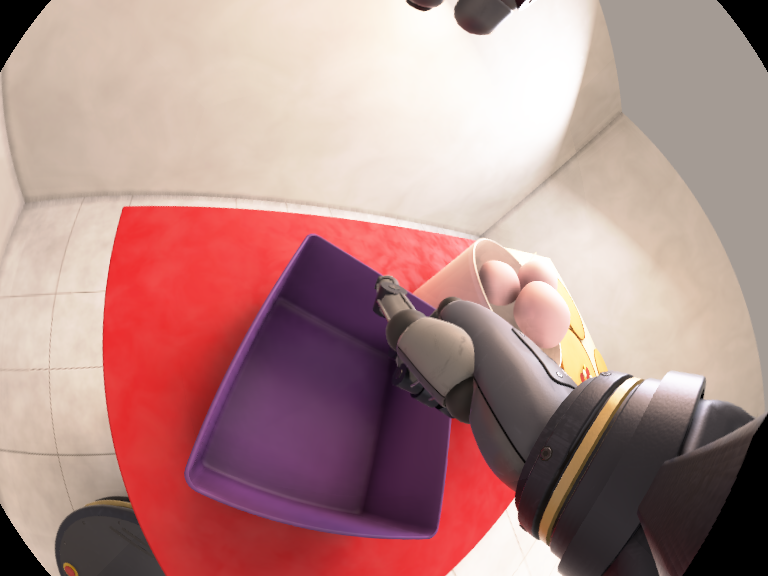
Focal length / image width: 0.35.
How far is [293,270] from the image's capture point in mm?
268

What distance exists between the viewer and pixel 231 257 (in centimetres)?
29.7

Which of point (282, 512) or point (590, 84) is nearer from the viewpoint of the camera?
point (282, 512)

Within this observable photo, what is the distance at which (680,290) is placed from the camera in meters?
1.270

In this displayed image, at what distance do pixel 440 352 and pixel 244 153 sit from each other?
1325 mm

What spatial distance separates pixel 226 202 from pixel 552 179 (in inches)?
111.32

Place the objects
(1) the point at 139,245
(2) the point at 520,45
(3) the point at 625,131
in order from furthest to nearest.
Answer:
(3) the point at 625,131 > (2) the point at 520,45 > (1) the point at 139,245

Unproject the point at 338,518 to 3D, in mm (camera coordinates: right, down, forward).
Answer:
(-38, 191, 159)

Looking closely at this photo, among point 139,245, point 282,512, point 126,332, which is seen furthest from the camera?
point 139,245

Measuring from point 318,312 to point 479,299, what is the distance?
0.634 feet

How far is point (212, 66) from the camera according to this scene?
0.591 meters

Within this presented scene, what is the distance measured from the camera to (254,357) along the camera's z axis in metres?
0.253

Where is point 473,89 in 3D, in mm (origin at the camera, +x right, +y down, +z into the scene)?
(490, -1086, 1112)

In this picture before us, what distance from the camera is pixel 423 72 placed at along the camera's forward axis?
0.959m

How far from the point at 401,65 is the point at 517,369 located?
1.316m

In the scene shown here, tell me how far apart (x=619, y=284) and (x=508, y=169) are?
148.3cm

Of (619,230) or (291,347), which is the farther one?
(619,230)

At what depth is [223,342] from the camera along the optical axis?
24.2 centimetres

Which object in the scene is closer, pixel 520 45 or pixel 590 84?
pixel 520 45

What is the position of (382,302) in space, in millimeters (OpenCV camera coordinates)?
(-1, 8, 149)

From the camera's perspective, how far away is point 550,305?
27.5cm

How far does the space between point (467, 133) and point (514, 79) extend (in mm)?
482

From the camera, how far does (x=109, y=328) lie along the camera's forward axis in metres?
0.164
